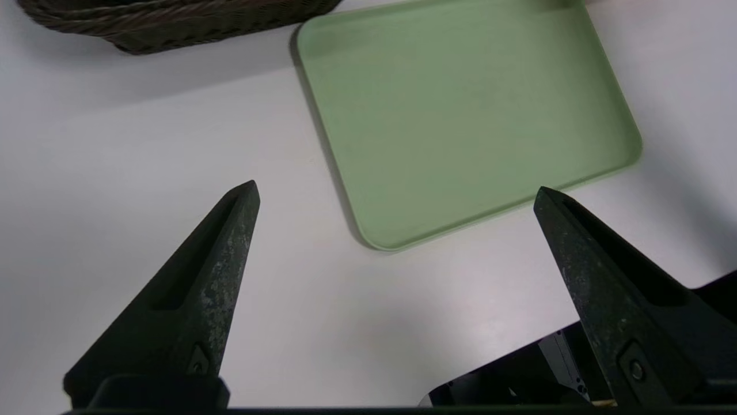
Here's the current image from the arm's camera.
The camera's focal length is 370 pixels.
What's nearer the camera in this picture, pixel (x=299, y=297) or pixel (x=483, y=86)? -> Pixel (x=299, y=297) is in front.
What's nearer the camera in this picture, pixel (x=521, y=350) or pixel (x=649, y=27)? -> Pixel (x=521, y=350) is in front.
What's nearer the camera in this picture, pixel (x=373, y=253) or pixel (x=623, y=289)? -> Pixel (x=623, y=289) is in front.
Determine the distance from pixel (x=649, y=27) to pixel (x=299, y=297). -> That's roughly 59.3 cm.
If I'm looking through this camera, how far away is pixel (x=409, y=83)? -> Pixel (x=409, y=83) sits about 42.5 cm away.
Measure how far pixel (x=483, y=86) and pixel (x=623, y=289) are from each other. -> It's about 40.7 cm.
